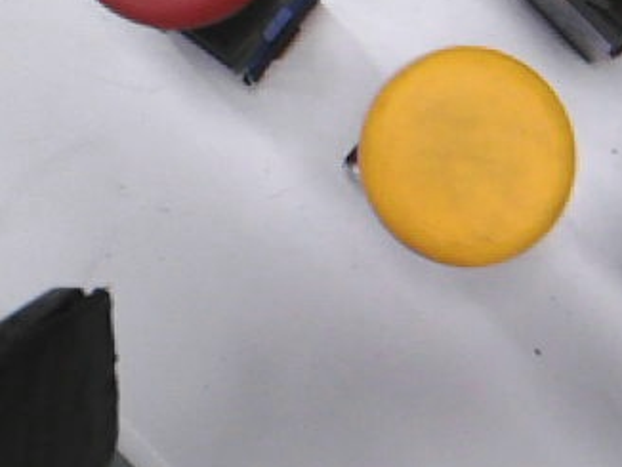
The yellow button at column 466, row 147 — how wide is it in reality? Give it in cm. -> Roughly 3.7cm
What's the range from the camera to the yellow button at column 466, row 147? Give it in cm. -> Roughly 16.1cm
